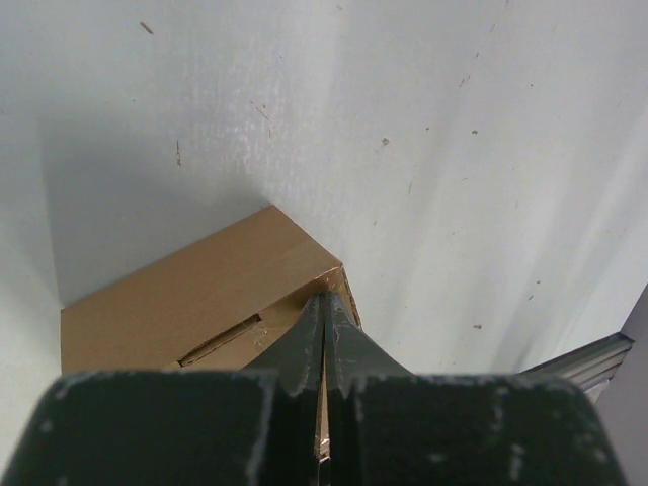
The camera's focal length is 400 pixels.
**Question:** Check whether the box located at 206,308 sits less than 3 cm away from the jaw tips. Return a boolean.
**Answer:** false

